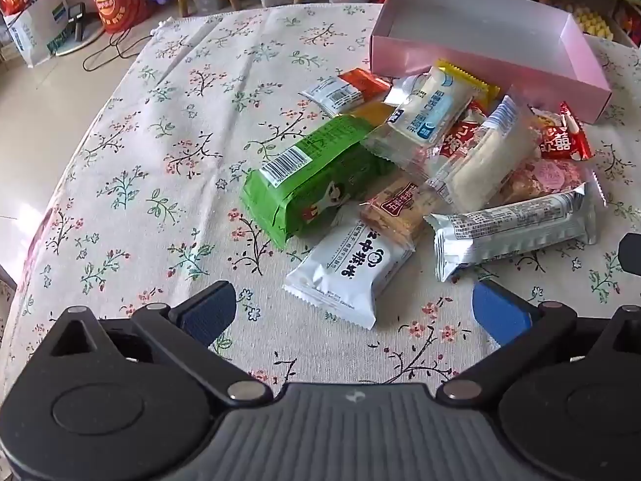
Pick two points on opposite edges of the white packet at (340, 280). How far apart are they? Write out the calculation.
Real span: about 6.1 cm
Opposite edges: (325, 310), (369, 227)
Span in the image = sqrt((369 - 325)^2 + (310 - 227)^2) = 94 px
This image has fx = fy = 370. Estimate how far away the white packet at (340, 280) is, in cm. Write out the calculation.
Depth = focal length * real span / span in the image = 370 * 6.1 / 94 = 24.0 cm
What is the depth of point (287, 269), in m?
0.240
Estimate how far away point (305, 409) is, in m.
0.056
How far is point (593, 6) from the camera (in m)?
1.165
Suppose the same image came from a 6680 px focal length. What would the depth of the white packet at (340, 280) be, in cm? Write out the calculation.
Depth = focal length * real span / span in the image = 6680 * 6.1 / 94 = 433.5 cm
